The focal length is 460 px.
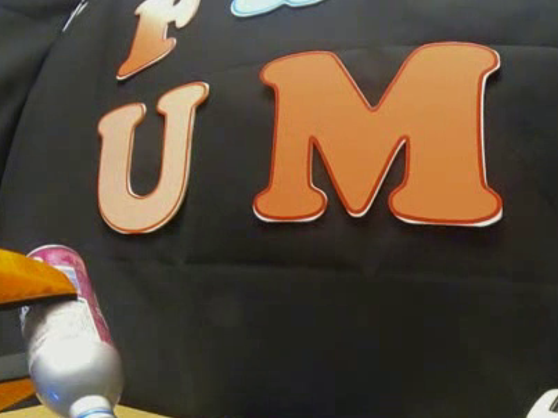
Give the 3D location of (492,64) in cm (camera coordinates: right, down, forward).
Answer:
(27.0, -24.6, 53.1)

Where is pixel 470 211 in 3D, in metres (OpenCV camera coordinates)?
(0.237, -0.006, 0.522)

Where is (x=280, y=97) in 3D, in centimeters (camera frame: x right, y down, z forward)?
(-0.4, -20.9, 70.6)

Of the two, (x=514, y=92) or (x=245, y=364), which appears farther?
(x=245, y=364)

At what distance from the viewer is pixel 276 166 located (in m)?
0.689

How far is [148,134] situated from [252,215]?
33.1 cm

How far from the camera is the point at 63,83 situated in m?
1.082

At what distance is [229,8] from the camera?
833 millimetres

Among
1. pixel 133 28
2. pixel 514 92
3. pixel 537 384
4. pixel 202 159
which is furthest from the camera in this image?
pixel 133 28

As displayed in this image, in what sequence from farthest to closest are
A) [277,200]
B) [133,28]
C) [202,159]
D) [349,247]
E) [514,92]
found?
[133,28], [202,159], [277,200], [349,247], [514,92]

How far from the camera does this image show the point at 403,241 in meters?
0.569

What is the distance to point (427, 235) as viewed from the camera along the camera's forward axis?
55.2 centimetres

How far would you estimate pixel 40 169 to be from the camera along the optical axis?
1037mm

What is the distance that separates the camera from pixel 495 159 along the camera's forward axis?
0.512 metres

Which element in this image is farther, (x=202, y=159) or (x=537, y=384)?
(x=202, y=159)

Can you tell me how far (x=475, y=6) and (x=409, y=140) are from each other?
28.5 cm

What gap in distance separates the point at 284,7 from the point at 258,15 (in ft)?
0.180

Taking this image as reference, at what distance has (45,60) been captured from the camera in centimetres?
118.5

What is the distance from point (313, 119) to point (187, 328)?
0.440 meters

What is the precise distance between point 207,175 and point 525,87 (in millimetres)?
516

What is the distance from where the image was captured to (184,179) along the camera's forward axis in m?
0.780

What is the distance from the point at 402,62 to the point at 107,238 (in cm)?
65.0

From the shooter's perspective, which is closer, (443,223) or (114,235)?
(443,223)
